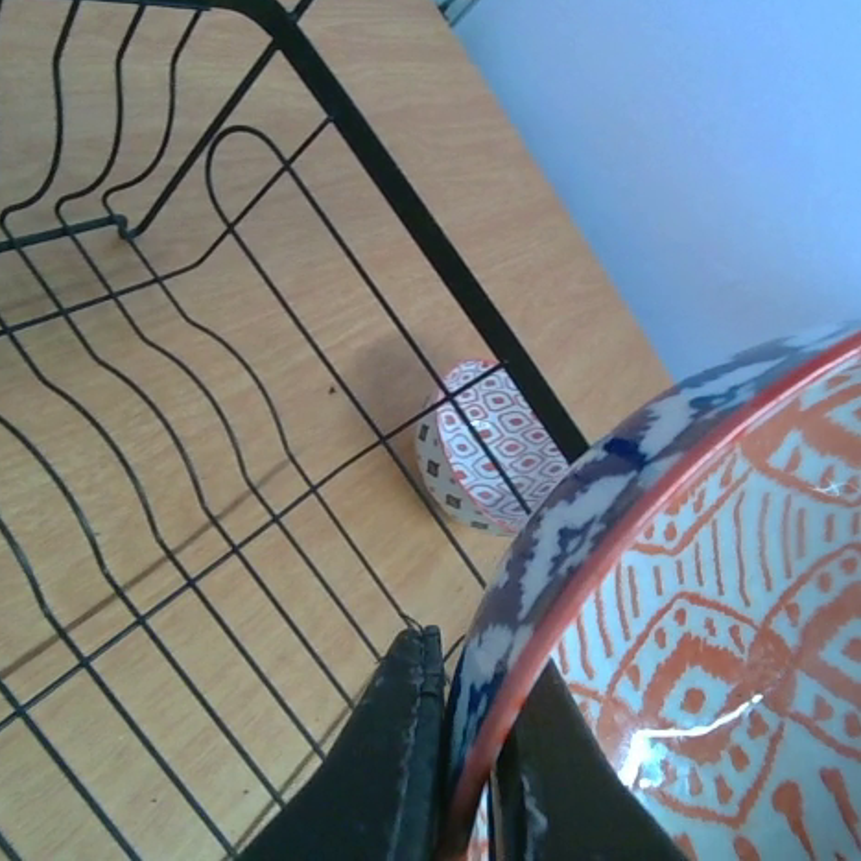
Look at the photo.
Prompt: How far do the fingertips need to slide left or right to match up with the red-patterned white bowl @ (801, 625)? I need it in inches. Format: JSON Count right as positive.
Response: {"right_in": 2.2}

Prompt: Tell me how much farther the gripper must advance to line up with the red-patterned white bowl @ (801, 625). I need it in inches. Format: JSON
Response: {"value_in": 0.9}

